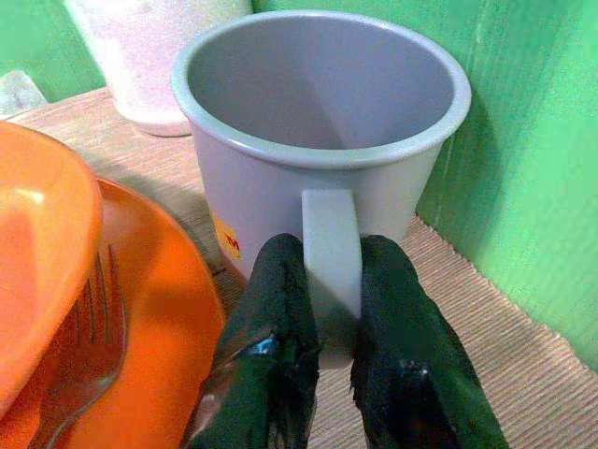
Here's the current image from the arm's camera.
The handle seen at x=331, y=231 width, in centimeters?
1.1 cm
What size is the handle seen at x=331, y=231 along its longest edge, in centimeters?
3.8 cm
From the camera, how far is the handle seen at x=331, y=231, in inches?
3.1 in
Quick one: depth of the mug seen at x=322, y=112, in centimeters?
16.3 cm
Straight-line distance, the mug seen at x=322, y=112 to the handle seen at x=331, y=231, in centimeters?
9.8 cm
